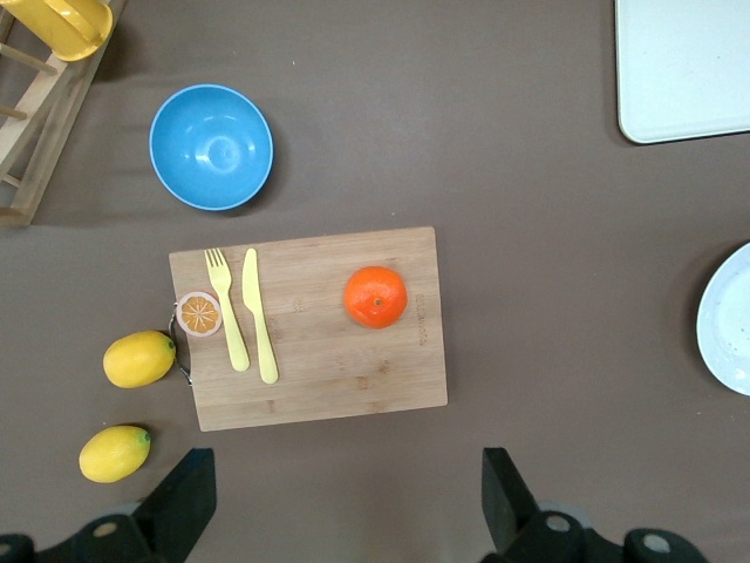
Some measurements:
Which is the shorter object by length in real life, the cutting board at 342,368 or the orange at 376,298?
the orange
Pick the plate at 724,302 as your reference: is the orange at 376,298 to the left or to the right in the frame?
left
In relation to the plate at 724,302, is the cutting board at 342,368 right or left in the image?
left
